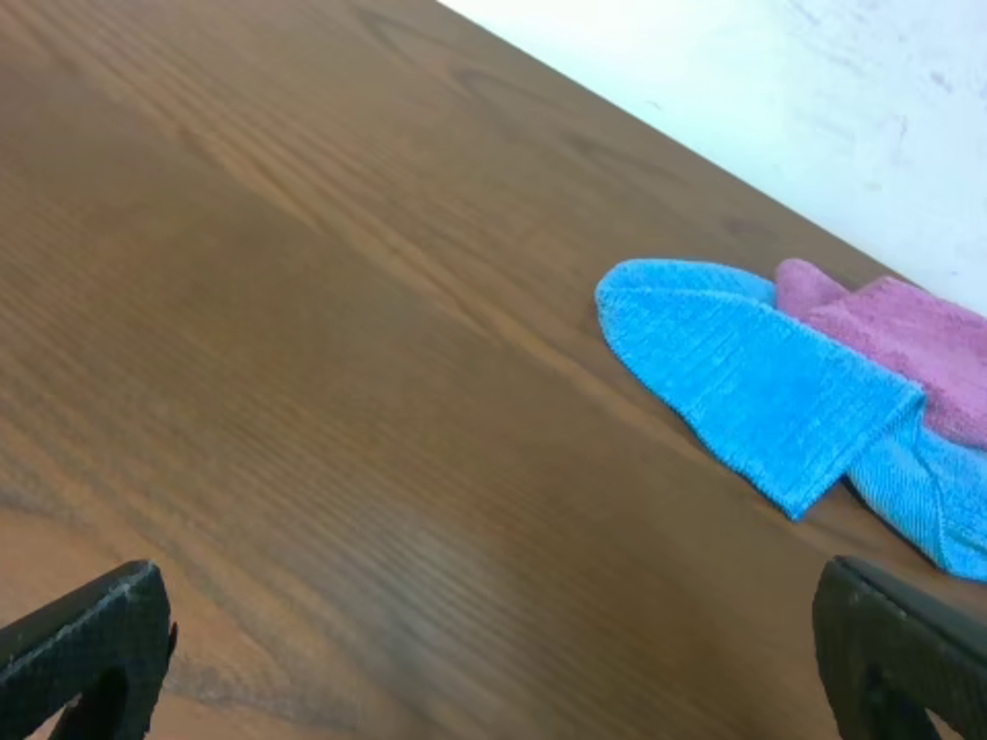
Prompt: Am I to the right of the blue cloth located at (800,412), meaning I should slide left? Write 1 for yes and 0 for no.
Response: 0

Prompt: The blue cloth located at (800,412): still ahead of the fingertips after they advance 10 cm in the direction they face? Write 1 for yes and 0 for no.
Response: 1

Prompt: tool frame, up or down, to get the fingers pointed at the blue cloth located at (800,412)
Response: down

